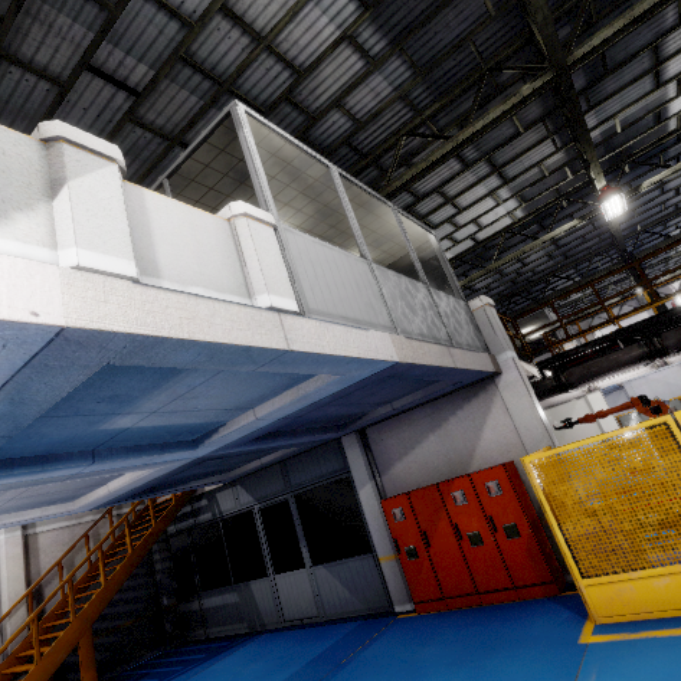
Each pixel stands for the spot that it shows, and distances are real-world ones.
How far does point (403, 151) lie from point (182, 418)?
7.98 m

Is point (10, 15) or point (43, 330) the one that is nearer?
point (43, 330)

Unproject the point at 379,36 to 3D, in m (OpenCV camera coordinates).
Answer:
(0.63, -5.07, 7.59)

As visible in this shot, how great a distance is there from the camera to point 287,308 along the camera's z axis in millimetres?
4248

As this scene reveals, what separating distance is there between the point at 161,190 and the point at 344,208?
8.64ft

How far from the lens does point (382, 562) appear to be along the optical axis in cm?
1025

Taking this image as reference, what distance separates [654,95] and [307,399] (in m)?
12.1

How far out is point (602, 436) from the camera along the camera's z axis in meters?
6.64

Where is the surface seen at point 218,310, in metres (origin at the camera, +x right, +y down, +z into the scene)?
(-0.96, -0.24, 3.54)

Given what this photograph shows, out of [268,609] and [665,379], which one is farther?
[665,379]

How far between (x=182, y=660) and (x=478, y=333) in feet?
35.5

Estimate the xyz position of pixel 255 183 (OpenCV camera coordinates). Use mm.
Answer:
(-966, -1771, 5087)

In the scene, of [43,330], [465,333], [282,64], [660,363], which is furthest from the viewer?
[660,363]

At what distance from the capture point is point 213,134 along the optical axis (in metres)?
5.73

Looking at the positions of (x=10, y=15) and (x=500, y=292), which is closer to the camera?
(x=10, y=15)

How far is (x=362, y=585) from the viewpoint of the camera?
10.6m

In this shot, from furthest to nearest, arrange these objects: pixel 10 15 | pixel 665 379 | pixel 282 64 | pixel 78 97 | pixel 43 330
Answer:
pixel 665 379 → pixel 282 64 → pixel 78 97 → pixel 10 15 → pixel 43 330

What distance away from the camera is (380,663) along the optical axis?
7.44 meters

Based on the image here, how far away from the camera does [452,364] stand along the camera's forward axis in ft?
23.9

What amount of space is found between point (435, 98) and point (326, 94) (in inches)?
96.4

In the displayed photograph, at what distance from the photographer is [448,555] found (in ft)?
29.9

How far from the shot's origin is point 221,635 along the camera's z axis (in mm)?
12922

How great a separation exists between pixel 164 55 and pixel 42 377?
5.85m
